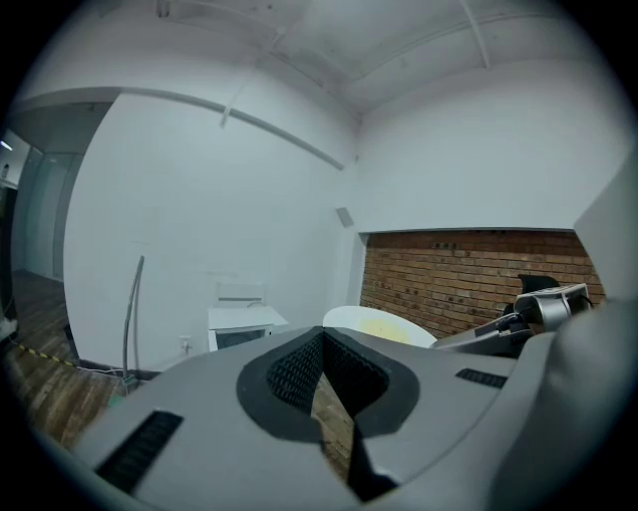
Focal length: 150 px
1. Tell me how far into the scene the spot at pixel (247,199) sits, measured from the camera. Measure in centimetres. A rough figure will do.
93 centimetres
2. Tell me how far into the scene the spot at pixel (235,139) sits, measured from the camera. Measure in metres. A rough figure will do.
0.82 metres
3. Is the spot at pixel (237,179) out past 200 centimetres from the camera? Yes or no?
no
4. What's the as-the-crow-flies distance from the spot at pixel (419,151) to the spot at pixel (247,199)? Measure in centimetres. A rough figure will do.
139 centimetres
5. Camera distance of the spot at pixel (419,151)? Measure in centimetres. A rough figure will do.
94 centimetres
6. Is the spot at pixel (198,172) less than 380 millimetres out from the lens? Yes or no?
no
